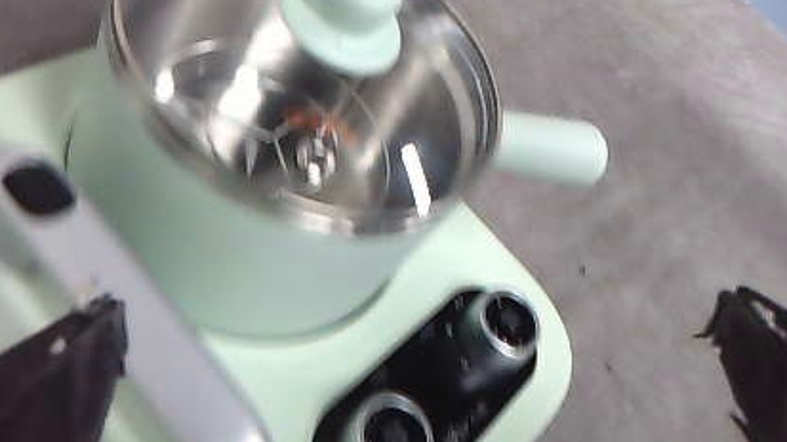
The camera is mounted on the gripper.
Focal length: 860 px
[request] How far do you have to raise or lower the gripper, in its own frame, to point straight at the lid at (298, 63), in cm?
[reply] 2.2 centimetres down
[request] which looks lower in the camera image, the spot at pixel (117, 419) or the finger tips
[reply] the spot at pixel (117, 419)
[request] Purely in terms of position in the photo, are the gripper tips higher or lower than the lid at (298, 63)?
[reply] lower
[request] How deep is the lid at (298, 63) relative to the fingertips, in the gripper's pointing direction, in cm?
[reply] roughly 19.3 centimetres
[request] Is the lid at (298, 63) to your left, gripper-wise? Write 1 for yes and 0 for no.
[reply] 1
